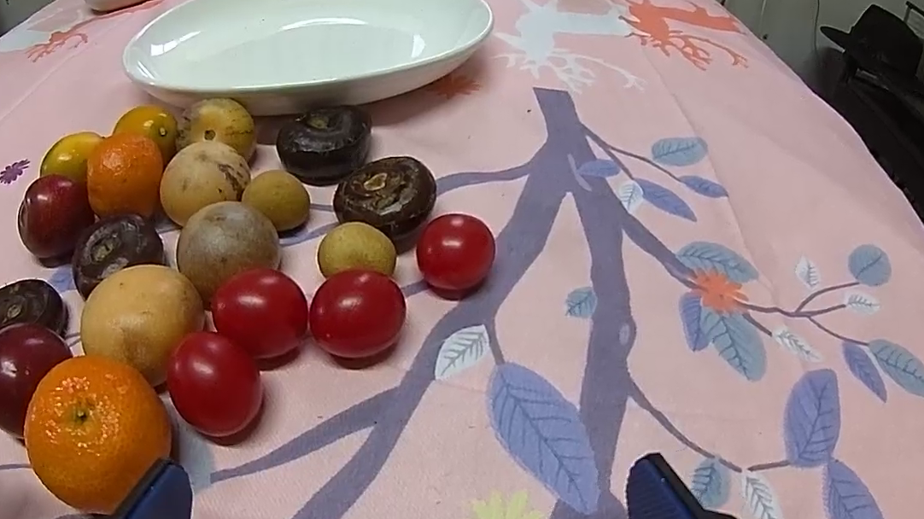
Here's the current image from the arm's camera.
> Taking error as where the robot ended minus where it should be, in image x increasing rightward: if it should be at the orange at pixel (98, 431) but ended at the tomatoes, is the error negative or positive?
Positive
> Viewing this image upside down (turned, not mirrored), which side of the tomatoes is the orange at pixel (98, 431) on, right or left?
Right
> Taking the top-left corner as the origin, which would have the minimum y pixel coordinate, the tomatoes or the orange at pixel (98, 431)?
The tomatoes
